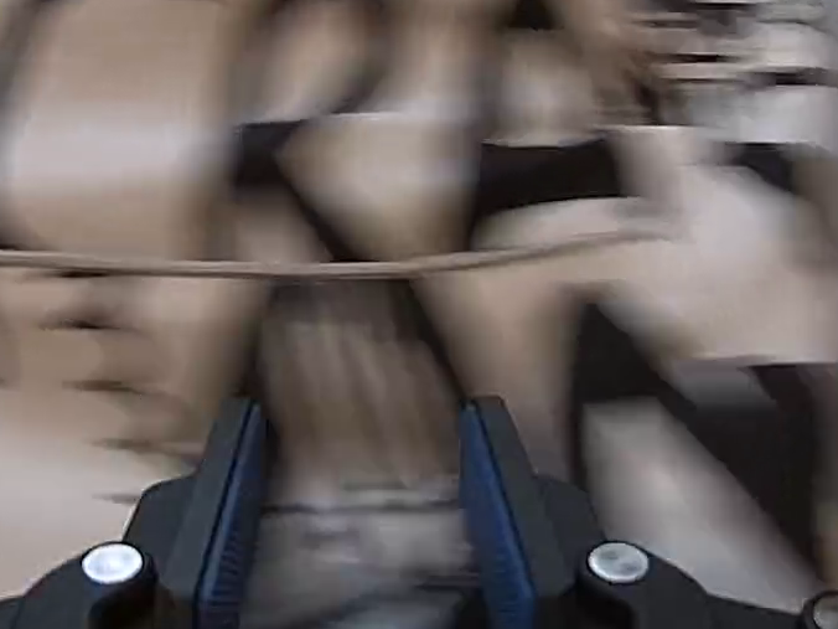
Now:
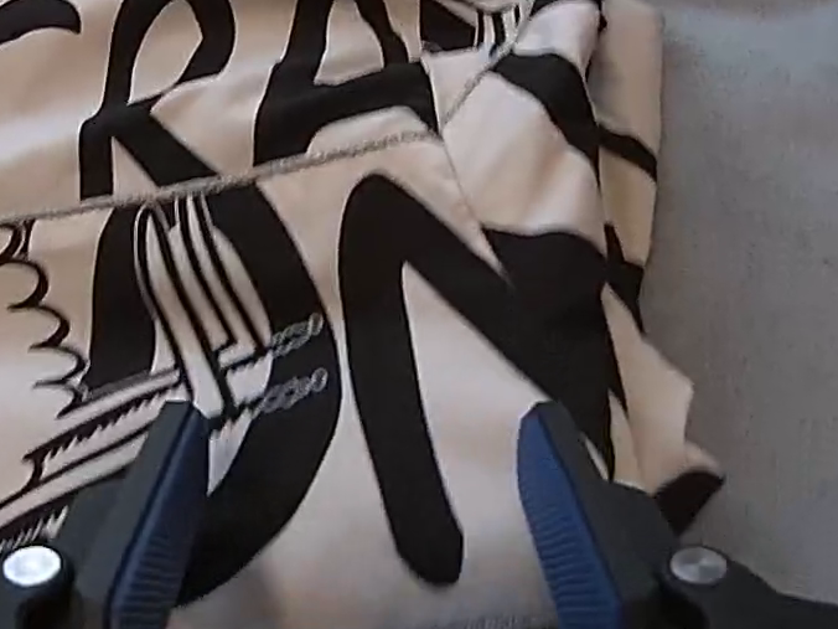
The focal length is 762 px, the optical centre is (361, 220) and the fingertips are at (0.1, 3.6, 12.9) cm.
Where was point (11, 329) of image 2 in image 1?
[70, 413]
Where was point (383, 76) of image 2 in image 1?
[593, 148]
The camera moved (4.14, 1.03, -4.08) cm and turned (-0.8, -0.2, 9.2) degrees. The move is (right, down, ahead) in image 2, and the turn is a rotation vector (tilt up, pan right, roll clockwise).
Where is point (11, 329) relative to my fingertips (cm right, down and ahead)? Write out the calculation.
Match in image 1: (70, 413)
Lens distortion: too large to triangulate
Depth: about 16.0 cm
Right of the camera: about -8.0 cm
Down from the camera: about 2.5 cm
Offset = (right, down, depth) - fingertips = (-8.0, 2.5, 16.0) - (0.1, 3.6, 12.9) = (-8.1, -1.1, 3.1) cm
Between the fingers? no
